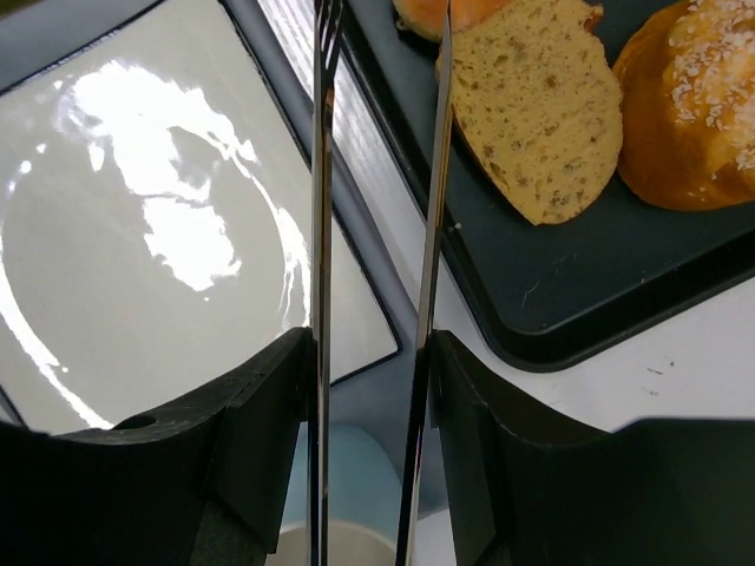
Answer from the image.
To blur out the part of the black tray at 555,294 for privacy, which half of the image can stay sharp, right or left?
left
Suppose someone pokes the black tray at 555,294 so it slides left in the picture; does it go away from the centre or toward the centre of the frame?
toward the centre
